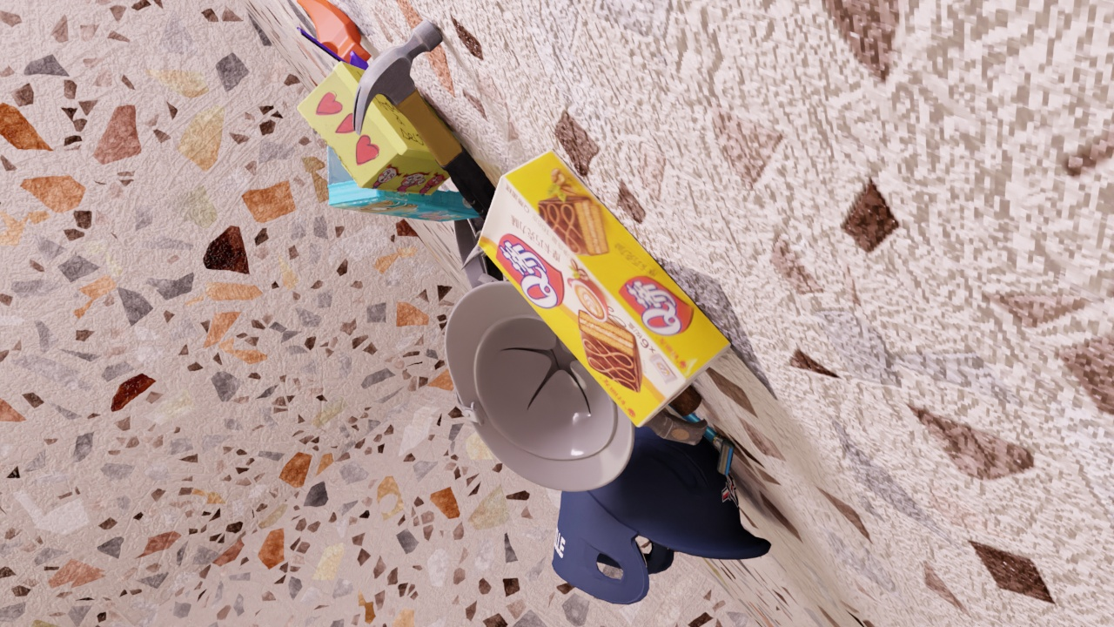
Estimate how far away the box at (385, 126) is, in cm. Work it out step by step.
Edge pixels: (332, 69), (431, 192)
Physical span parallel to the image plane ≈ 18.5 cm
Span in the image = √((431 − 332)² + (192 − 69)²) = 158 px
Focal length ≈ 800 px
Distance = focal length × physical span ÷ span in the image = 800 × 18.5 ÷ 158 = 93.7 cm
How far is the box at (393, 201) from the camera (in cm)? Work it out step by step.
Edge pixels: (327, 164), (478, 216)
Physical span parallel to the image plane ≈ 22.1 cm
Span in the image = √((478 − 327)² + (216 − 164)²) = 160 px
Distance = focal length × physical span ÷ span in the image = 800 × 22.1 ÷ 160 = 110.5 cm
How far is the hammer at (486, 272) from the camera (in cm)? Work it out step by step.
Edge pixels: (461, 257), (696, 409)
Physical span parallel to the image plane ≈ 31.3 cm
Span in the image = √((696 − 461)² + (409 − 257)²) = 280 px
Distance = focal length × physical span ÷ span in the image = 800 × 31.3 ÷ 280 = 89.4 cm
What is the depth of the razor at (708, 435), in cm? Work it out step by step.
Edge pixels: (688, 413), (729, 475)
Physical span parallel to the image plane ≈ 8.9 cm
Span in the image = √((729 − 688)² + (475 − 413)²) = 74 px
Distance = focal length × physical span ÷ span in the image = 800 × 8.9 ÷ 74 = 96.2 cm
